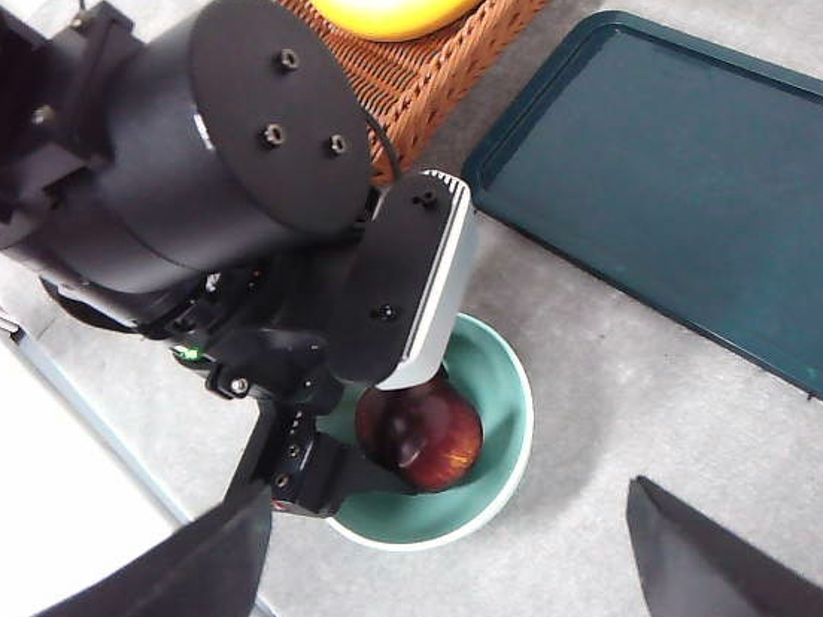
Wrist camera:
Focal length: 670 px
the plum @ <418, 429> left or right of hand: left
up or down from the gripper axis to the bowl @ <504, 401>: down
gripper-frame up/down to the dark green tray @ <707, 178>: 1.9 centimeters up
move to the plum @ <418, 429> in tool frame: 1.5 centimeters left, 8.2 centimeters down, 17.5 centimeters forward
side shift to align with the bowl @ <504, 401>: 2.7 centimeters right
